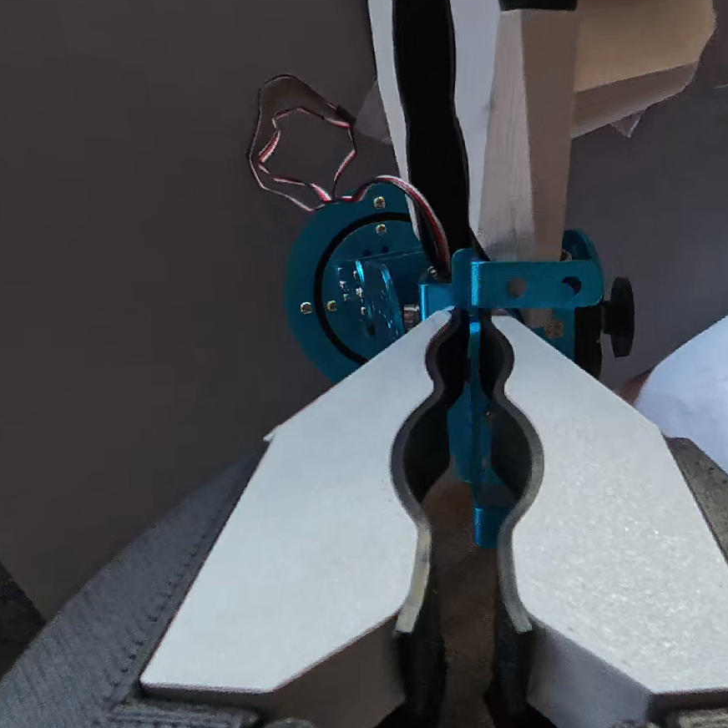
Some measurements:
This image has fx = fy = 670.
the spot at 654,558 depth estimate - 0.07m
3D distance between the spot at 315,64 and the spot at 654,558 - 0.43m
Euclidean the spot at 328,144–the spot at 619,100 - 0.33m
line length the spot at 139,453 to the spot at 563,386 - 0.40m
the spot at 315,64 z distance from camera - 0.44m
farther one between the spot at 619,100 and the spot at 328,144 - the spot at 328,144
